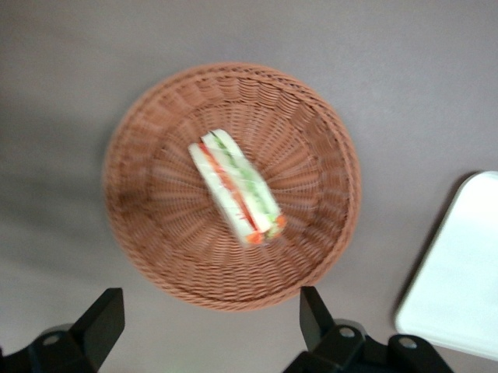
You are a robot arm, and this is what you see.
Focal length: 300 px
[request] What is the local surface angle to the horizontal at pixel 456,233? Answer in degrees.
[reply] ~2 degrees
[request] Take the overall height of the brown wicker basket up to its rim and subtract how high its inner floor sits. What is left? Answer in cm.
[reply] ~4 cm
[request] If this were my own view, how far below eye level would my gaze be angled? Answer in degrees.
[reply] ~75 degrees
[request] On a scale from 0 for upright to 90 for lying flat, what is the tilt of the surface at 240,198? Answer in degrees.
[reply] ~44 degrees
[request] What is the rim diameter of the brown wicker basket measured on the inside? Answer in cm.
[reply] ~27 cm
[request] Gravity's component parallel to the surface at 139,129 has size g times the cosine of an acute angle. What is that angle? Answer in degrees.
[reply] ~32 degrees
